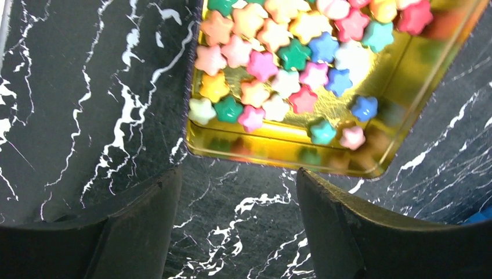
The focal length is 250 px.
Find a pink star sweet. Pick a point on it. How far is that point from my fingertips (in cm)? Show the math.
Where the fingertips would meet: pixel (237, 171), depth ≈ 14.9 cm
Pink star sweet: pixel (261, 68), depth ≈ 19.1 cm
Ahead = object depth - fingertip depth = 19.1 - 14.9 = 4.2 cm
Right of the fingertips ≈ 1.8 cm
Down from the fingertips ≈ -7.4 cm
Total distance = sqrt(ahead^2 + right^2 + down^2) = sqrt(4.2^2 + 1.8^2 + (-7.4)^2) = 8.7 cm
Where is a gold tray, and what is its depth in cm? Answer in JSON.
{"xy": [404, 72], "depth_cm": 20.5}
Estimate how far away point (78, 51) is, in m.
0.193
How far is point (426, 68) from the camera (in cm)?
18.3
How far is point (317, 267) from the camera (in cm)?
10.9
